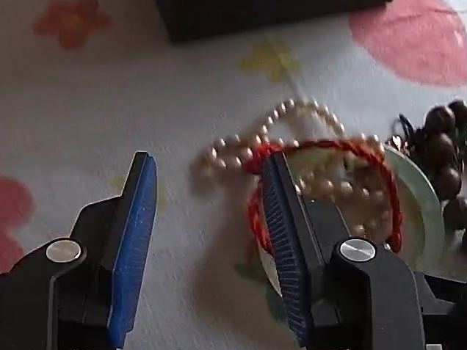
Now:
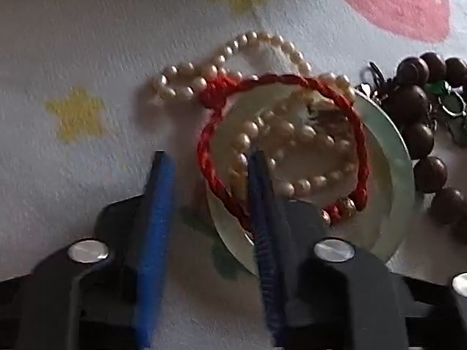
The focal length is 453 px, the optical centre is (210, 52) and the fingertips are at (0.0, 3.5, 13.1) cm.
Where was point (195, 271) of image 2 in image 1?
[249, 315]
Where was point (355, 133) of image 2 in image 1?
[388, 184]
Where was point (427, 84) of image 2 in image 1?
[455, 129]
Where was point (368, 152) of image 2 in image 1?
[400, 200]
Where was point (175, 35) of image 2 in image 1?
[221, 110]
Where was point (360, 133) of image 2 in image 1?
[392, 184]
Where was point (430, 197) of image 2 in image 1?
[460, 233]
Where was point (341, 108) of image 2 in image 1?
[373, 165]
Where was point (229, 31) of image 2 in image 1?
[269, 101]
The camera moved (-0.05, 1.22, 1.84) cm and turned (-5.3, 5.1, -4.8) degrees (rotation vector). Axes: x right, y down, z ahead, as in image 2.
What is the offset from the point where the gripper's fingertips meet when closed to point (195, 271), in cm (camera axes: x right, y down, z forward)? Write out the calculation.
Match in image 1: (249, 315)
Lens distortion: too large to triangulate
Depth by eye ≈ 11.8 cm
Right of the camera ≈ -0.4 cm
Down from the camera ≈ 6.2 cm
Offset = (right, down, depth) - fingertips = (-0.4, 6.2, 11.8) - (0.0, 3.5, 13.1) = (-0.4, 2.7, -1.3) cm
Between the fingers? no
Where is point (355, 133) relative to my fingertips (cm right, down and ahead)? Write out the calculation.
Match in image 1: (388, 184)
Lens distortion: too large to triangulate
Depth by eye ≈ 14.2 cm
Right of the camera ≈ 4.8 cm
Down from the camera ≈ 2.6 cm
Offset = (right, down, depth) - fingertips = (4.8, 2.6, 14.2) - (0.0, 3.5, 13.1) = (4.8, -0.9, 1.1) cm
Between the fingers? maybe
